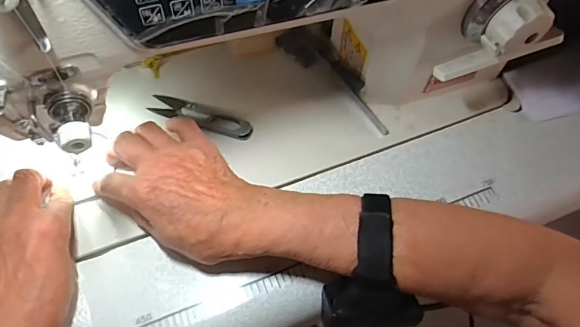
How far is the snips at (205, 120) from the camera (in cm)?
40.4
